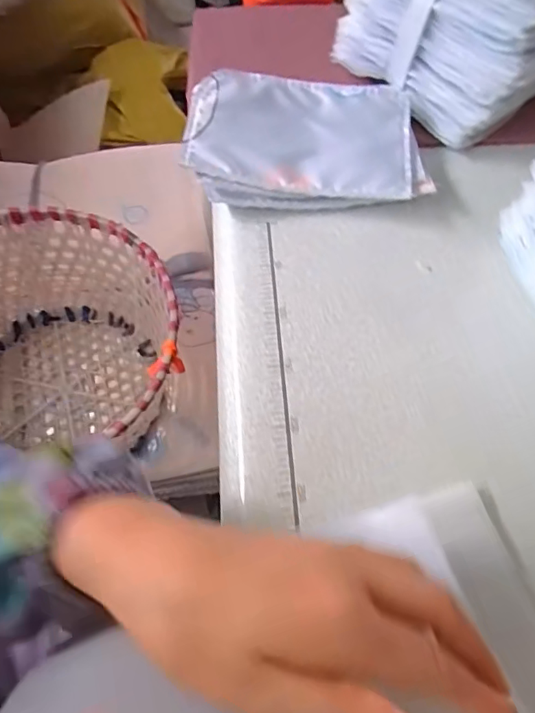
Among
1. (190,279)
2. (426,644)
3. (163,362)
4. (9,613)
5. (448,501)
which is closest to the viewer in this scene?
(426,644)

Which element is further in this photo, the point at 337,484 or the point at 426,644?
the point at 337,484

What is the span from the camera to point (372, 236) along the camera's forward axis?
1.500 ft

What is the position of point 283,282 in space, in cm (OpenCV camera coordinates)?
(1.5, -6.3, 44.1)

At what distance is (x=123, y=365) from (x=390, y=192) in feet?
1.951

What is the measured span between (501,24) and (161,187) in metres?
0.838

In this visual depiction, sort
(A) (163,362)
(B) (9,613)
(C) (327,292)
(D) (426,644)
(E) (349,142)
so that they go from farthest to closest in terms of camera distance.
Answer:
(A) (163,362) > (E) (349,142) > (C) (327,292) > (B) (9,613) > (D) (426,644)

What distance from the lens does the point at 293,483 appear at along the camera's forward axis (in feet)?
1.156

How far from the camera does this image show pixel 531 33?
41.5 centimetres

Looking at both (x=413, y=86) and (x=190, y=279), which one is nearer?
(x=413, y=86)

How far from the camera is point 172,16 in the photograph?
5.955ft

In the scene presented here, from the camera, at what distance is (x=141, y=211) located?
112.4 cm

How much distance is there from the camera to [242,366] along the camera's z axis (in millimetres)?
403

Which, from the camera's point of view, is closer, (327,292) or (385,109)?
(327,292)

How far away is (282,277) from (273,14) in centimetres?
41.5

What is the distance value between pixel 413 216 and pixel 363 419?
0.201m

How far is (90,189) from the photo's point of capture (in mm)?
1152

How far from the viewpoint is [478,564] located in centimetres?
31.7

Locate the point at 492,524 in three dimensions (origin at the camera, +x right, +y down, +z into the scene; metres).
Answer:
(0.153, 0.114, 0.337)

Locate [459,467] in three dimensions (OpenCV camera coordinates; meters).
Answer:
(0.137, 0.079, 0.355)

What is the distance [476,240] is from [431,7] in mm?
210

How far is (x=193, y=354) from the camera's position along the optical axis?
916 mm
